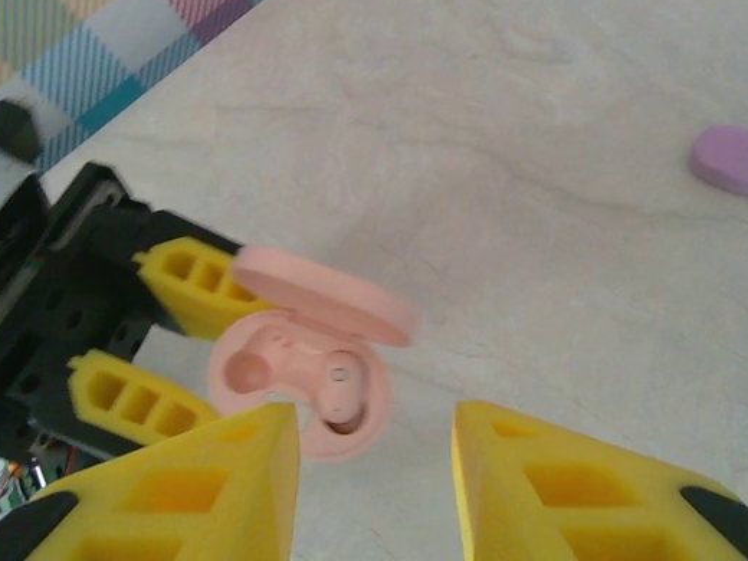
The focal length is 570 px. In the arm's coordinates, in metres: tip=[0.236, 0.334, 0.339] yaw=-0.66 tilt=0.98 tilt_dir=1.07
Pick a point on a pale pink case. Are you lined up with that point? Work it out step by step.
Pale pink case: at (331, 309)
Spot straight below the gripper: (486, 500)
Gap right in the picture ≈ -0.025 m
Gap up in the picture ≈ 0.042 m
Picture right, in the arm's axes = (cos(yaw), sin(yaw)) = (cos(-0.66), sin(-0.66)) = (0.790, -0.613)
Picture up, in the arm's axes = (-sin(yaw), cos(yaw)) = (0.613, 0.790)
Move = gap right × picture right + gap up × picture up = -0.025 × (0.790, -0.613) + 0.042 × (0.613, 0.790) = (0.006, 0.049) m
New position = tip + move = (0.236, 0.334) + (0.006, 0.049) = (0.242, 0.383) m
Distance to move = √(0.006² + 0.049²) = 0.049 m
Lined up (within 0.02 m)? 0.049 ≥ 0.02, so no
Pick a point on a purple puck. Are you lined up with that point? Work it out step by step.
Purple puck: at (734, 158)
Spot straight below the gripper: (486, 500)
Gap right in the picture ≈ 0.200 m
Gap up in the picture ≈ 0.215 m
Picture right, in the arm's axes = (cos(yaw), sin(yaw)) = (cos(-0.66), sin(-0.66)) = (0.790, -0.613)
Picture up, in the arm's axes = (-sin(yaw), cos(yaw)) = (0.613, 0.790)
Move = gap right × picture right + gap up × picture up = 0.200 × (0.790, -0.613) + 0.215 × (0.613, 0.790) = (0.290, 0.047) m
New position = tip + move = (0.236, 0.334) + (0.290, 0.047) = (0.526, 0.381) m
Distance to move = √(0.290² + 0.047²) = 0.294 m
Lined up (within 0.02 m)? 0.294 ≥ 0.02, so no
